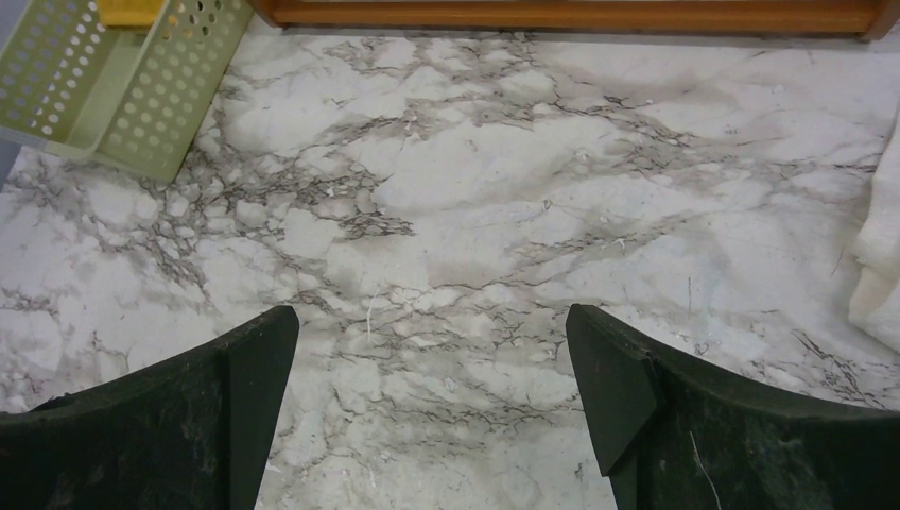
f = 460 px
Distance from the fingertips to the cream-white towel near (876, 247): 0.252m.
